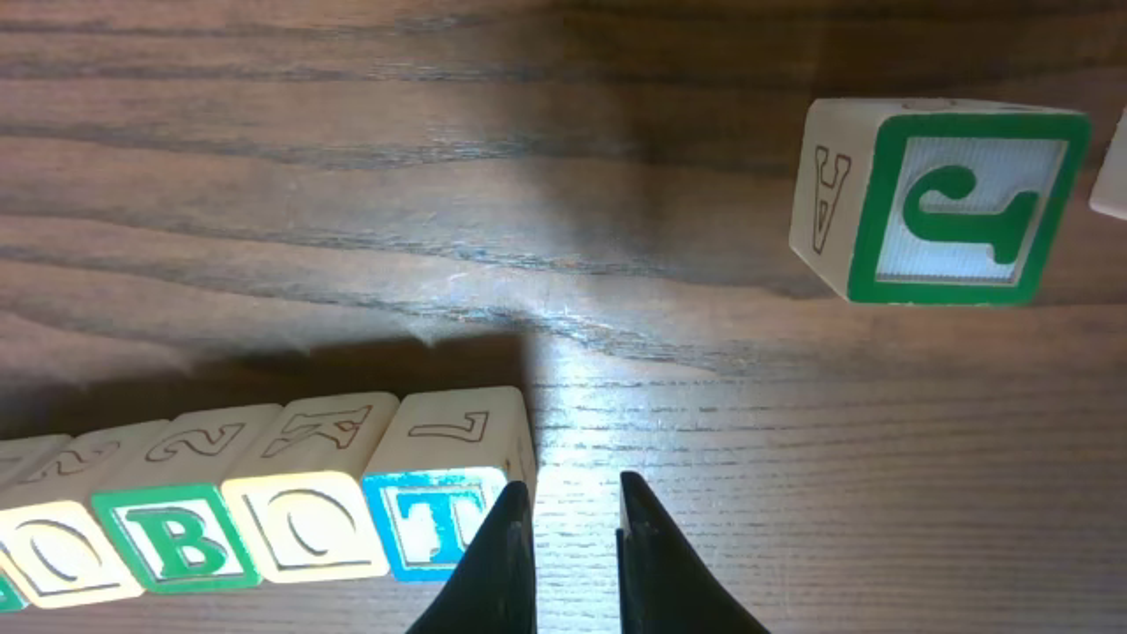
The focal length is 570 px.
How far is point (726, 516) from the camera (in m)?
0.152
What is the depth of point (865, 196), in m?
0.087
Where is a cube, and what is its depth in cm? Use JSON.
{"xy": [934, 187], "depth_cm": 8.6}
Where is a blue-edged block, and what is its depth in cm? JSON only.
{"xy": [428, 504], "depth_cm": 11.7}
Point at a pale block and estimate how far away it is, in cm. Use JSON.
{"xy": [291, 486], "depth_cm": 11.7}
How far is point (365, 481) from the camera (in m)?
0.116
